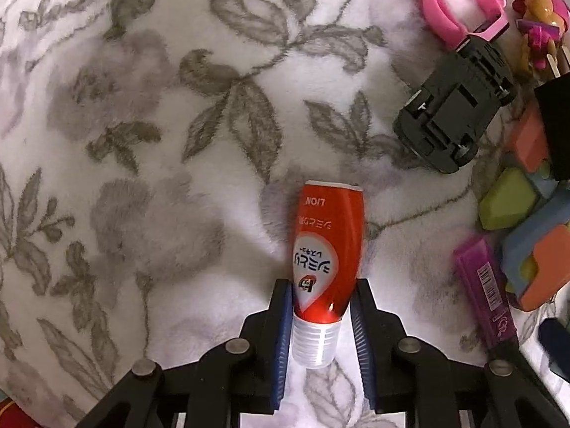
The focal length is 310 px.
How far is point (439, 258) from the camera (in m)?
0.138
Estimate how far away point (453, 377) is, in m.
0.068
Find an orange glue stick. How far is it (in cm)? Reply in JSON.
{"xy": [330, 216], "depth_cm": 10.6}
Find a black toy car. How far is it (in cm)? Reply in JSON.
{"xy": [441, 124], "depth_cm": 10.9}
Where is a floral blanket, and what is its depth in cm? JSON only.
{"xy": [147, 50], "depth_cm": 11.3}
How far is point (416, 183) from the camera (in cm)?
13.5
